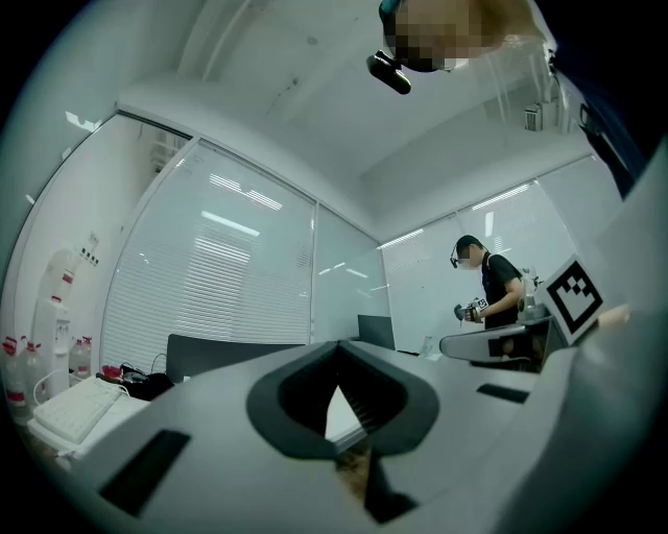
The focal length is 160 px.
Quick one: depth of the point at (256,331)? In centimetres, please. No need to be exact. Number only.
84

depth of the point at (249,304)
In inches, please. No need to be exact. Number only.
34

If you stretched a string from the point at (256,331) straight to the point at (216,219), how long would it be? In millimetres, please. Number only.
752

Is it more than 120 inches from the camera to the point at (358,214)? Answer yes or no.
no

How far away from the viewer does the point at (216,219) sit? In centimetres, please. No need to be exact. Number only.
86

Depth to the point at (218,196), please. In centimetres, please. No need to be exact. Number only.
90

